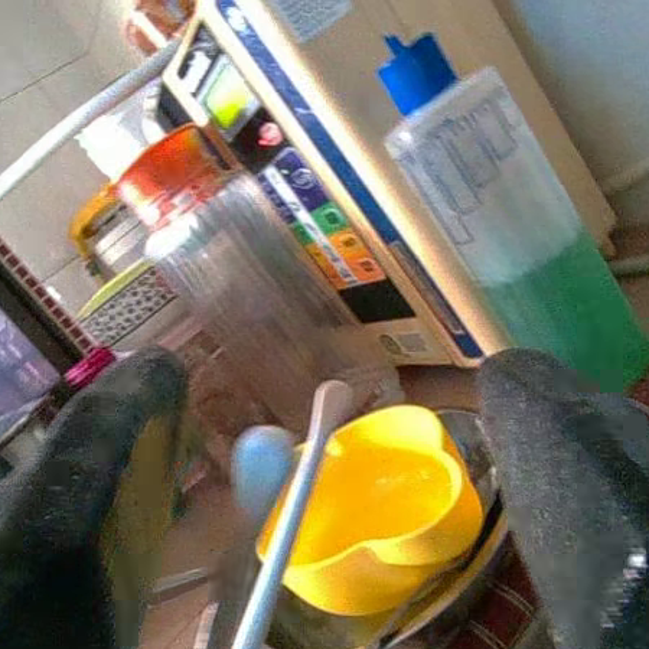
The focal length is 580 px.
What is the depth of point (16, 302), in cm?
88.8
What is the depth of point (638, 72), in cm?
35.8
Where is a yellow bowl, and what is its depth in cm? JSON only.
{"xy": [394, 511], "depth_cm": 30.1}
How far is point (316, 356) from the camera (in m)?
0.420
